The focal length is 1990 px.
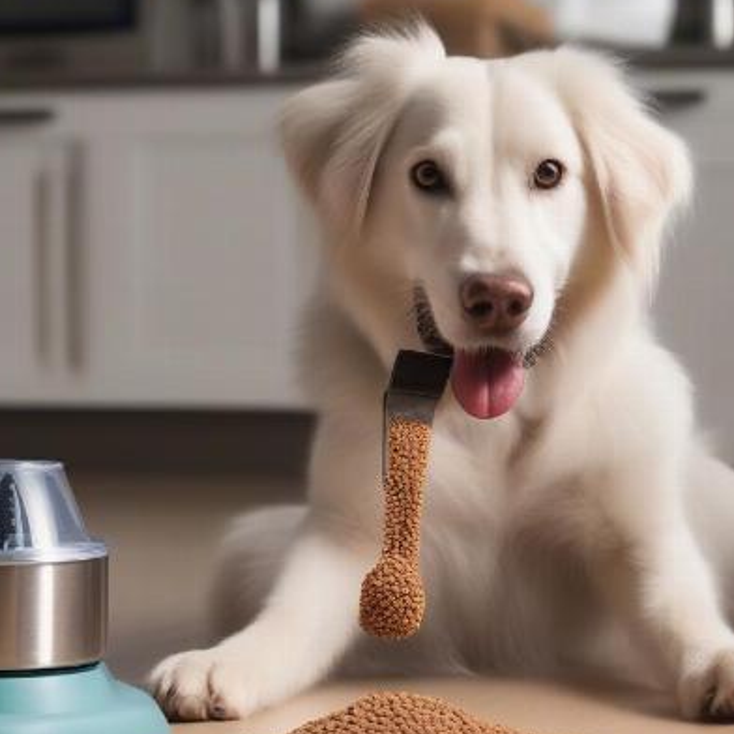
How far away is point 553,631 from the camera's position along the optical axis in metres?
2.40

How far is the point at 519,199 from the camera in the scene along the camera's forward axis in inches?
83.1

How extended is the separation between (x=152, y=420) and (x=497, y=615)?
327 centimetres

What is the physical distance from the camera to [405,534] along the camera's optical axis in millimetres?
2033

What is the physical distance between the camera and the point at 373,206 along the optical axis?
88.0 inches

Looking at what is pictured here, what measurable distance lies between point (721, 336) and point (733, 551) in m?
2.13

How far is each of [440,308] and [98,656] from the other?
51 cm

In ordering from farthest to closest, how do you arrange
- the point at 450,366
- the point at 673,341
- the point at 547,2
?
the point at 547,2
the point at 673,341
the point at 450,366

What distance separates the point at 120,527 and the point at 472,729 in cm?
237

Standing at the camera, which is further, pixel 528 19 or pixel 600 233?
pixel 528 19

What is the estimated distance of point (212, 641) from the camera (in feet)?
8.40

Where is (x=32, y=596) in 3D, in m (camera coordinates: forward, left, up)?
(1.76, 0.30, -0.20)

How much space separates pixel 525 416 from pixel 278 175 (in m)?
2.90

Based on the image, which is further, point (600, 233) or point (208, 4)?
point (208, 4)

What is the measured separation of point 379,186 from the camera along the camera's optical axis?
2.23 m

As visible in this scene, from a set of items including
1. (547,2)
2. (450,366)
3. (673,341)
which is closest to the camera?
(450,366)

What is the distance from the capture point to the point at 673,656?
2.16 metres

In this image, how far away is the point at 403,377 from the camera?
7.13 feet

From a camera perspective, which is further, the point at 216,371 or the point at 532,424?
the point at 216,371

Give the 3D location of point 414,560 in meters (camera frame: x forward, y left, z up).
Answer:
(2.02, -0.05, -0.20)

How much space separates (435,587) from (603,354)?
13.1 inches

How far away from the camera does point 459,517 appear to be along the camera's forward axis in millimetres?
2281

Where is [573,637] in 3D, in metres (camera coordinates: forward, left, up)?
(2.41, -0.25, -0.33)
